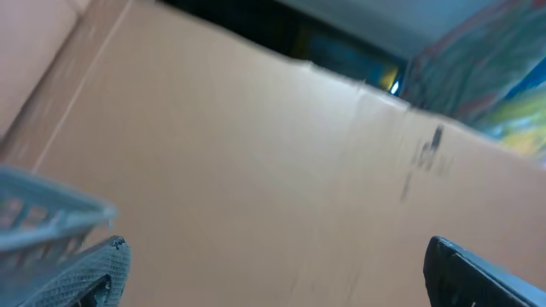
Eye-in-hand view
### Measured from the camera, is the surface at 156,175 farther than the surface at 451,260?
Yep

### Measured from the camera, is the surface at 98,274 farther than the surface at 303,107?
Nope

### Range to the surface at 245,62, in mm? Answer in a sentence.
The surface at 245,62 sits about 724 millimetres away.

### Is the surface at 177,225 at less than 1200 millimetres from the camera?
Yep

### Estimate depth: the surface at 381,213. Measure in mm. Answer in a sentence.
It's roughly 698 millimetres from the lens.

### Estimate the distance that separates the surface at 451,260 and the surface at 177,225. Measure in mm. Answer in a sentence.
It's about 637 millimetres.

